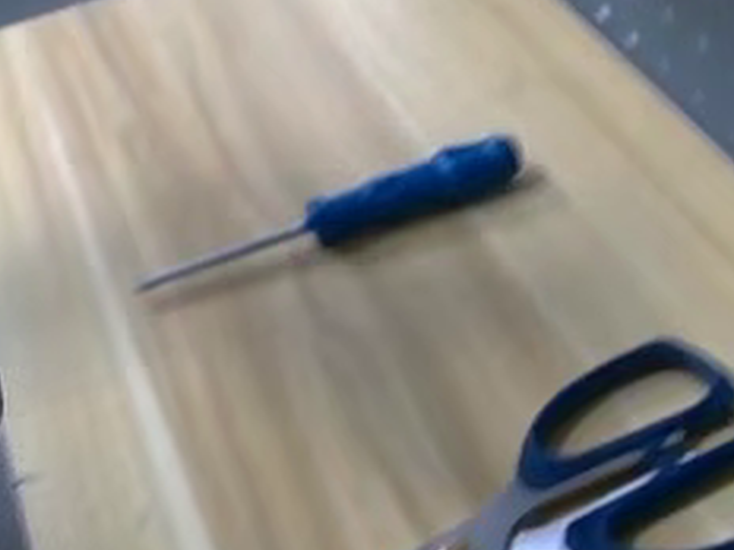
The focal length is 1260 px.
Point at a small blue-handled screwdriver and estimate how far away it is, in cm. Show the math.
Location: (472, 172)
Edges: (139, 282), (517, 156)
Span in the image = sqrt((517 - 139)**2 + (282 - 156)**2) = 398 px
Real span ~ 15.4 cm
Distance from the camera = focal length * real span / span in the image = 1260 * 15.4 / 398 = 48.8 cm
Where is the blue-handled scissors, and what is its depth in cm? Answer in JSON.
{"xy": [628, 482], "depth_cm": 38.0}
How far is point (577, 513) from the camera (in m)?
0.37
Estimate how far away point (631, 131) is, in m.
0.51
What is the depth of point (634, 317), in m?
0.43
